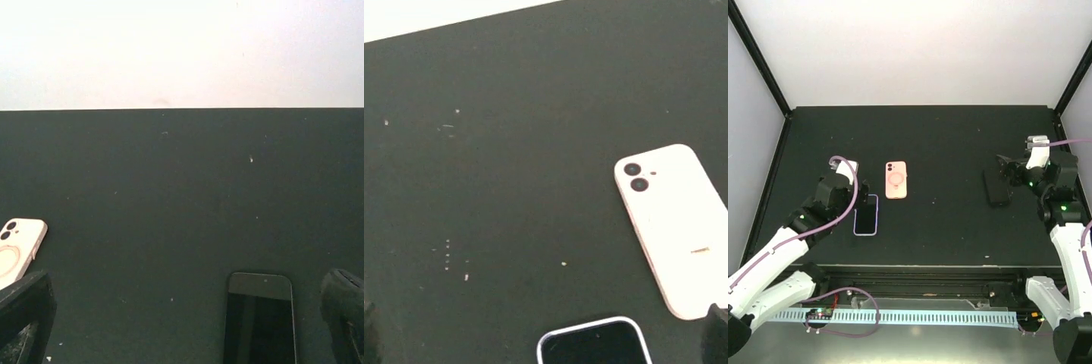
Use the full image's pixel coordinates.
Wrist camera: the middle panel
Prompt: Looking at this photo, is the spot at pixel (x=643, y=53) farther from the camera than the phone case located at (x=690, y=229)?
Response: Yes.

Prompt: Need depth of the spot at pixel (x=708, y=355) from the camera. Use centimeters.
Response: I'd say 9.1 cm.

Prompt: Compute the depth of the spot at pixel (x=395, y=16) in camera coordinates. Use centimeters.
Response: Estimated at 52.0 cm.

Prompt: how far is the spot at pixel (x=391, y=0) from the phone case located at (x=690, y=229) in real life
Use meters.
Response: Just about 0.472 m.

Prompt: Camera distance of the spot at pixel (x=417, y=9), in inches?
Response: I'd say 20.4 in.

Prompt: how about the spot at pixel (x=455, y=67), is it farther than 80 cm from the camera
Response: No.

